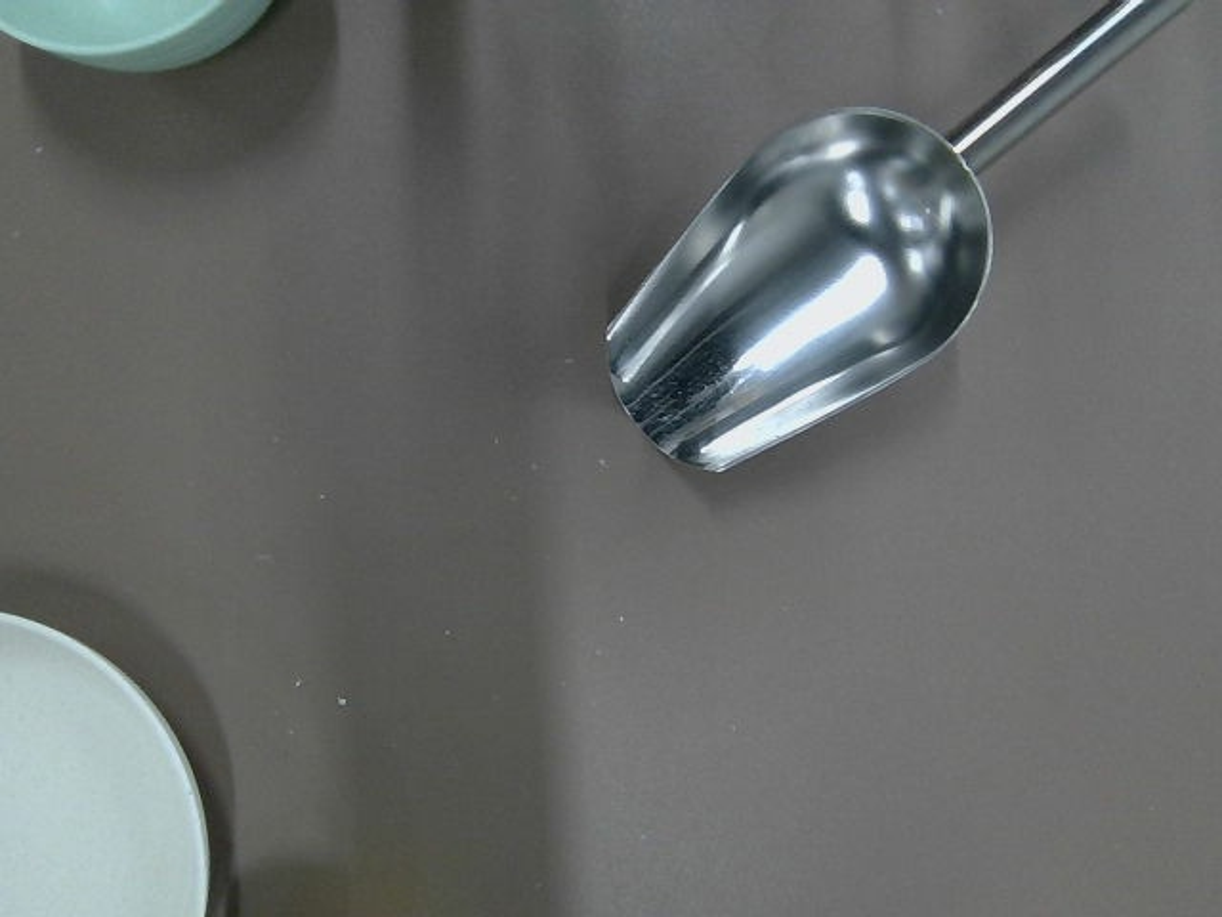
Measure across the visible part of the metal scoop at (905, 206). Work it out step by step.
Real span ~ 8.3 cm
Edges: (828, 114), (979, 294)
Apparent span = sqrt((979 - 828)**2 + (294 - 114)**2) = 235 px
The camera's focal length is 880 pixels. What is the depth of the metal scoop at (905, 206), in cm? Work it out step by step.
Distance = focal length * real span / apparent span = 880 * 8.3 / 235 = 31.1 cm
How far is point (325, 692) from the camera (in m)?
0.36
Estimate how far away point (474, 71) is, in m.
0.36
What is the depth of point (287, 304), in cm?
36.1
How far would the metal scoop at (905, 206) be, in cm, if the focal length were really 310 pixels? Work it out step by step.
Distance = focal length * real span / apparent span = 310 * 8.3 / 235 = 10.9 cm
